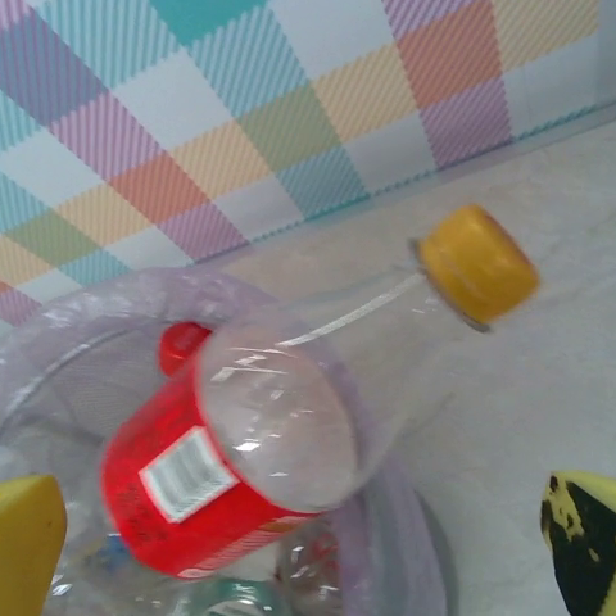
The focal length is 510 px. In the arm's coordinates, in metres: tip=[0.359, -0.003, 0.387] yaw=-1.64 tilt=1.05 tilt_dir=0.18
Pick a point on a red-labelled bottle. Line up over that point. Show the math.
Red-labelled bottle: at (196, 488)
Where the gripper would land: (414, 547)
Offset right in the image ≈ -0.054 m
Offset up in the image ≈ 0.014 m
Image right, in the arm's axes = (cos(yaw), sin(yaw)) = (cos(-1.64), sin(-1.64)) = (-0.069, -0.998)
Image up, in the arm's axes = (-sin(yaw), cos(yaw)) = (0.998, -0.069)
Move = offset right × image right + offset up × image up = -0.054 × (-0.069, -0.998) + 0.014 × (0.998, -0.069) = (0.018, 0.053) m
Target = tip + move = (0.359, -0.003) + (0.018, 0.053) = (0.377, 0.050) m
Length of the move = √(0.018² + 0.053²) = 0.056 m
Lined up before moving (within 0.02 m)? 0.056 ≥ 0.02, so no
